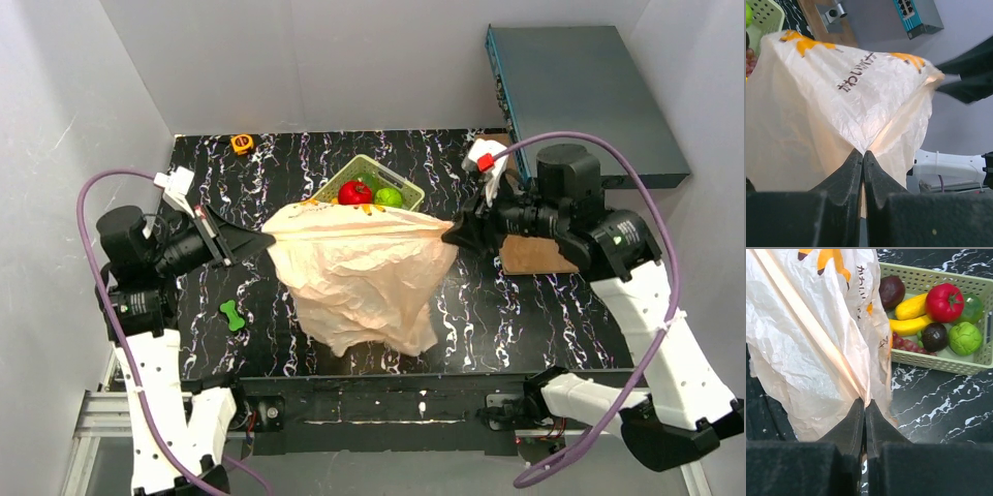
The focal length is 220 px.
sideways offset the light green basket at pixel (943, 363) vs gripper
Give it in centimeters. No need to be exact. Reply in plain English.
My estimate is 16 cm to the right.
Along the approach axis only, how far from the fingertips to the light green basket at pixel (943, 363), in centimeters? No need to be exact. Reply in plain English.
The light green basket at pixel (943, 363): 23 cm.
